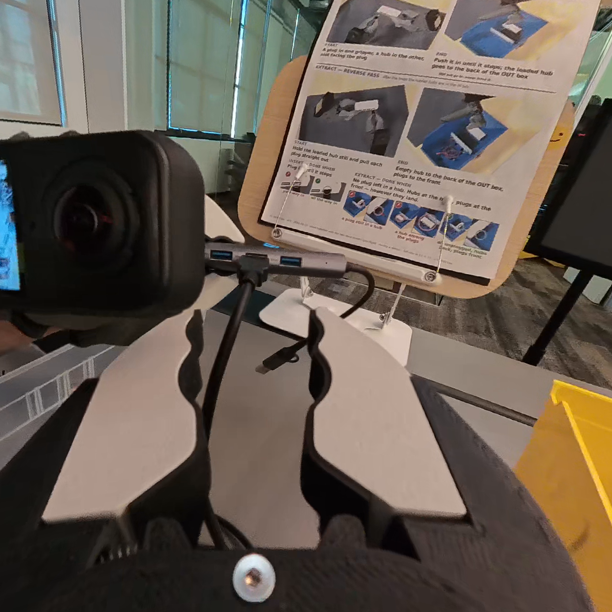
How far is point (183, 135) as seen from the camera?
4229 mm

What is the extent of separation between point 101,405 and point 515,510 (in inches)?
3.41

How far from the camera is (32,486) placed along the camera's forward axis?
5.8cm

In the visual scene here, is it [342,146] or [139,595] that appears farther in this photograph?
[342,146]

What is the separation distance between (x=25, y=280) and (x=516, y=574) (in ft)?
0.38

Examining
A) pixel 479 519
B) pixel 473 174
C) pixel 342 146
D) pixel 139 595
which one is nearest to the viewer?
pixel 139 595

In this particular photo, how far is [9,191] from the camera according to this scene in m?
0.08

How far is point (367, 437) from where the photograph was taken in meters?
0.08

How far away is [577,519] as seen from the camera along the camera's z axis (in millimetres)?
240

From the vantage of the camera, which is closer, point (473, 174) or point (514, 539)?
point (514, 539)

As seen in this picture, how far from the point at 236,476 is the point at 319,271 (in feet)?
0.62

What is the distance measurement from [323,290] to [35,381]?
2563 millimetres

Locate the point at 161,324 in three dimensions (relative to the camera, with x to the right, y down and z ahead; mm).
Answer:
(-48, 6, 110)

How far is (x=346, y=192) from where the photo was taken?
46.1cm

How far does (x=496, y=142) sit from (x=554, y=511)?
36.0 centimetres

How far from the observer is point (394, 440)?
0.253ft

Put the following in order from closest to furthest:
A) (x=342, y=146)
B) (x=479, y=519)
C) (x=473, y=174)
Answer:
(x=479, y=519)
(x=473, y=174)
(x=342, y=146)

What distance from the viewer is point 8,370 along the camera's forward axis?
1.048 ft

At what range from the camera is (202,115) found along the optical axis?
15.131ft

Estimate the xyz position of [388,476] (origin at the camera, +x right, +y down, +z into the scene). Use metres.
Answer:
(0.015, 0.033, 0.069)

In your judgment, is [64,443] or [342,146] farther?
[342,146]

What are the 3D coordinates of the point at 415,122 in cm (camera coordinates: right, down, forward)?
(12.1, -20.9, 44.6)

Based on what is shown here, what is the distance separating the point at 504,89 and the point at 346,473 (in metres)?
0.49
